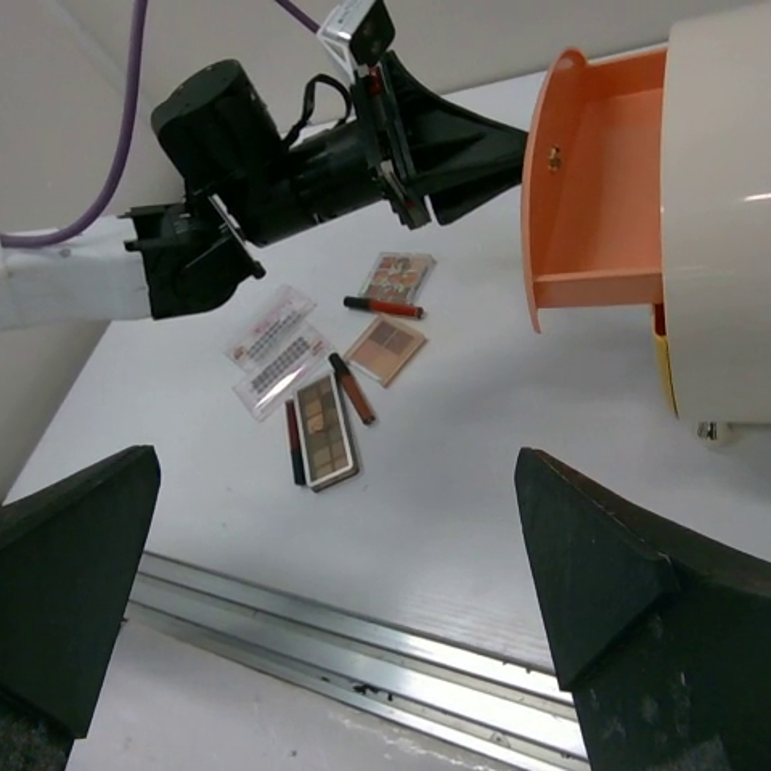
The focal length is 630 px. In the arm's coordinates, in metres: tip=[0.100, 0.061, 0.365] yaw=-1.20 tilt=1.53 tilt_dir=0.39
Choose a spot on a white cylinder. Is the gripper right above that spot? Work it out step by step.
White cylinder: at (762, 211)
Going straight down, the gripper lands at: (619, 712)
Gap right in the image ≈ 0.142 m
Gap up in the image ≈ 0.159 m
Image right, in the arm's axes = (cos(yaw), sin(yaw)) = (cos(-1.20), sin(-1.20)) = (0.362, -0.932)
Image up, in the arm's axes = (-sin(yaw), cos(yaw)) = (0.932, 0.362)
Move = gap right · image right + gap up · image up = 0.142 · (0.362, -0.932) + 0.159 · (0.932, 0.362) = (0.200, -0.075) m
New position = tip + move = (0.100, 0.061) + (0.200, -0.075) = (0.300, -0.014) m
Distance to move = √(0.200² + (-0.075)²) = 0.214 m
Lined up (within 0.02 m)? 0.214 ≥ 0.02, so no
